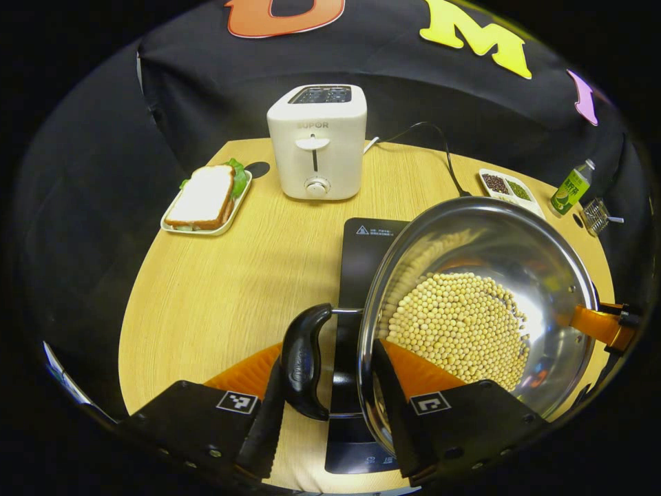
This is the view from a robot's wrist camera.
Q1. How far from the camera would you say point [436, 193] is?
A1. 36 centimeters

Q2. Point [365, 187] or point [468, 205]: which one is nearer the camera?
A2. Point [468, 205]

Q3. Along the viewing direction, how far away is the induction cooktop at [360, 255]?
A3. 22 centimeters

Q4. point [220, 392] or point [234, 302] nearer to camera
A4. Point [220, 392]

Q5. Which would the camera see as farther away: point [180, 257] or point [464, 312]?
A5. Point [180, 257]

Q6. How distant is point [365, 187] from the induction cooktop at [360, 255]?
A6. 19 centimeters

